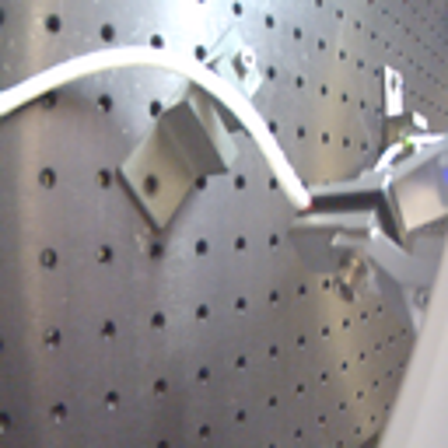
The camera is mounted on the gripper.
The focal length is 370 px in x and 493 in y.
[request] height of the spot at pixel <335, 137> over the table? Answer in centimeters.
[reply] 0.0 centimetres
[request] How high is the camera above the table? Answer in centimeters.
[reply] 15.5 centimetres
